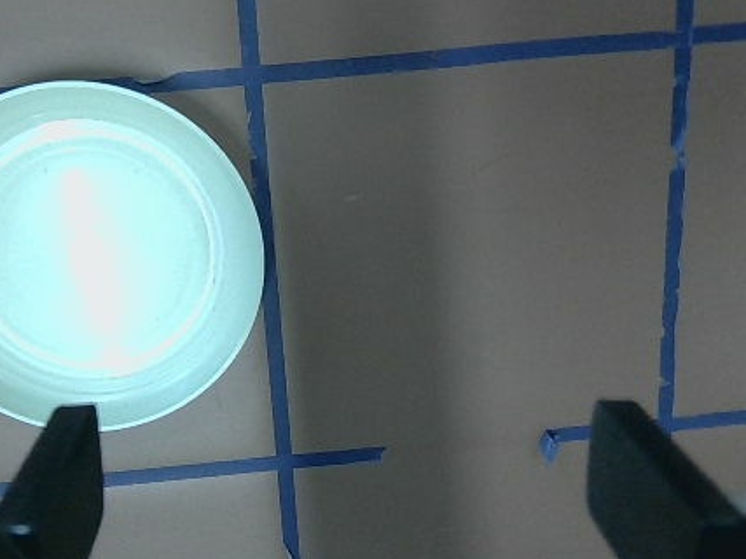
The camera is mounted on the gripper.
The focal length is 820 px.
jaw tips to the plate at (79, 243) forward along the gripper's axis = 30 cm
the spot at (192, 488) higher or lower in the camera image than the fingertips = lower
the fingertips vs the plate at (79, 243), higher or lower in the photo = lower
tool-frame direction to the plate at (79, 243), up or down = down
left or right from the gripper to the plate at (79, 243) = left
